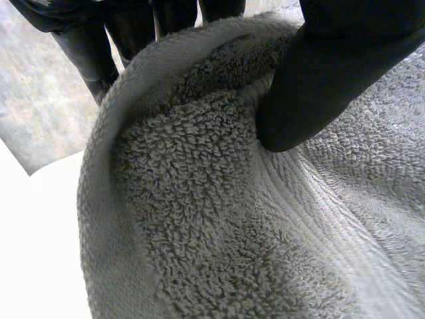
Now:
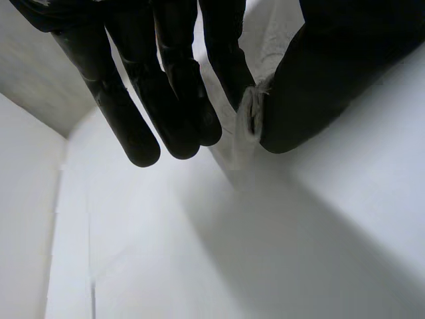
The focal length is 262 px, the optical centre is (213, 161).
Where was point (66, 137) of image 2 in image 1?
[30, 175]
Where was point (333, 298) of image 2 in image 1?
out of view
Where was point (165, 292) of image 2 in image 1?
out of view
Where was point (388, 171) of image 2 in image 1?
out of view
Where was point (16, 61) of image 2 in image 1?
[13, 82]
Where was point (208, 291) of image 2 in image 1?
out of view
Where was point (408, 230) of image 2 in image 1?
out of view
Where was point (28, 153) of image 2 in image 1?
out of view
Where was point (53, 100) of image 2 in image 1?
[34, 132]
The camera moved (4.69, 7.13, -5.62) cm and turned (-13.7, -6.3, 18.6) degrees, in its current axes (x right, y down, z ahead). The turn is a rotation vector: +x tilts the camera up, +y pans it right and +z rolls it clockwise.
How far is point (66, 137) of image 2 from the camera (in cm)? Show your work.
In image 1: (30, 175)
Lens distortion: small
Without the rotation = (30, 175) rotated by (13.7, 6.3, -18.6) degrees = (74, 164)
Disparity in y = 164 - 137 = 27 px
Pixels from centre = 164 - 161 = 3 px
Depth = (focal length * move down - pixels from centre * move ahead) / disparity = (262 * 7.13 - 3 * (-5.62)) / 27 = (1868.06 - (-16.86)) / 27 = 1884.92 / 27 = 69.8 cm
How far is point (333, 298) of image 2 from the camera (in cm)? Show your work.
In image 1: out of view, so can't triangulate
Depth by eye ~ 14.7 cm
